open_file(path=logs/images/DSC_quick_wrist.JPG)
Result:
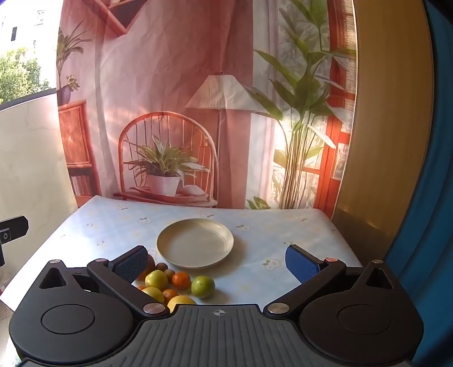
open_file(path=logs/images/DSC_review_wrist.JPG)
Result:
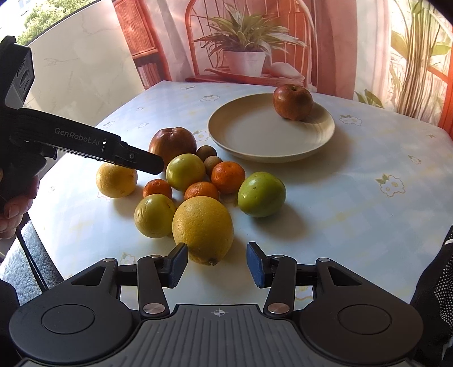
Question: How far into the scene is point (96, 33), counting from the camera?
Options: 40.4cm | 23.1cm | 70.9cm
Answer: 70.9cm

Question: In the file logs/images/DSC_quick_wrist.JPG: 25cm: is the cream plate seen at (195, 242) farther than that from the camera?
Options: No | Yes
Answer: Yes

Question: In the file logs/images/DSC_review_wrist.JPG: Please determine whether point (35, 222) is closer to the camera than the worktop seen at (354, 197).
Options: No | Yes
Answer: No

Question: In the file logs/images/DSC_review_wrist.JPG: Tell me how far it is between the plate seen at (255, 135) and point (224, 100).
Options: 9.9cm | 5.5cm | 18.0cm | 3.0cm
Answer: 18.0cm

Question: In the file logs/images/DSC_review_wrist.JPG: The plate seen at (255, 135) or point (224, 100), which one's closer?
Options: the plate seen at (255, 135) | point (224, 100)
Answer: the plate seen at (255, 135)

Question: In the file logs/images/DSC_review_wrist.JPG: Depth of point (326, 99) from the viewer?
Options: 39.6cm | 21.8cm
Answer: 39.6cm

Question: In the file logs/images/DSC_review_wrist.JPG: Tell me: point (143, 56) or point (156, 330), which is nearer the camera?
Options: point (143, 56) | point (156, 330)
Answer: point (156, 330)

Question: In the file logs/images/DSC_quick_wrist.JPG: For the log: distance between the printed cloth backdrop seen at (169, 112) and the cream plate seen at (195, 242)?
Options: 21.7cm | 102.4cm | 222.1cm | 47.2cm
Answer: 47.2cm

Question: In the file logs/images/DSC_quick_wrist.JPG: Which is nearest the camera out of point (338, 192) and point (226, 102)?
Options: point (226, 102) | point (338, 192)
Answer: point (226, 102)

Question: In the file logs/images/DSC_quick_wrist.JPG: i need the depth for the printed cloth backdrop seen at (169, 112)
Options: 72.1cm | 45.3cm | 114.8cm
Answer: 72.1cm

